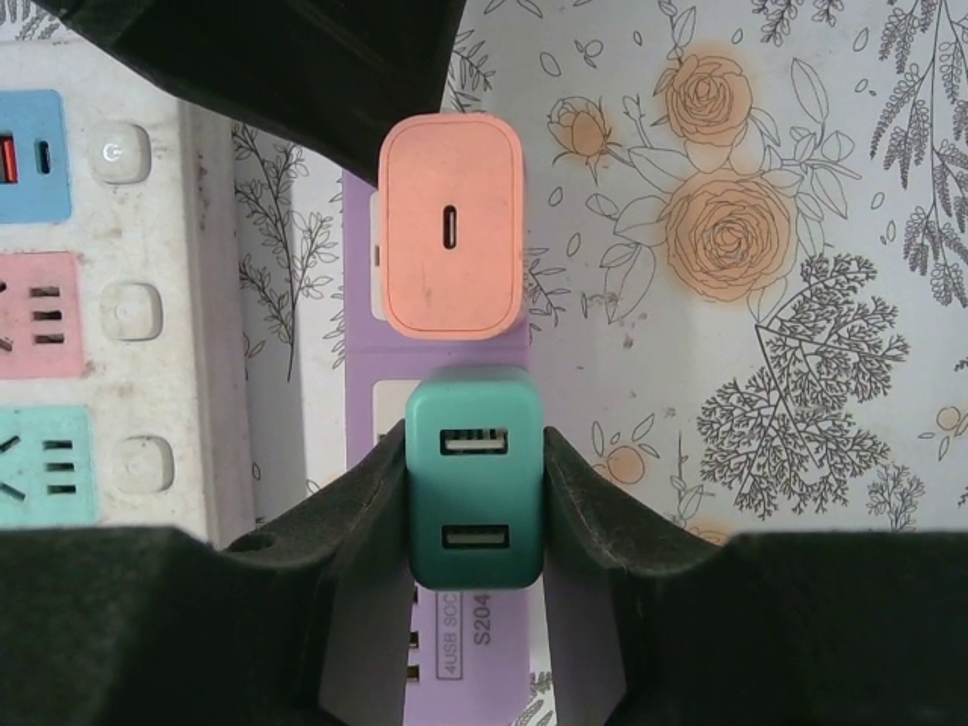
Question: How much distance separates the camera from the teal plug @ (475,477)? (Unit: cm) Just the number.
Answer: 10.9

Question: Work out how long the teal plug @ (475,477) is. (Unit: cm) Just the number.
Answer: 4.0

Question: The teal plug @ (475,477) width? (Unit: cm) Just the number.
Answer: 2.5

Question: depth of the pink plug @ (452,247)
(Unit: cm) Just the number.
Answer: 11.1

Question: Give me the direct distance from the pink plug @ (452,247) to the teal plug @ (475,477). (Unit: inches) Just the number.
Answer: 1.7

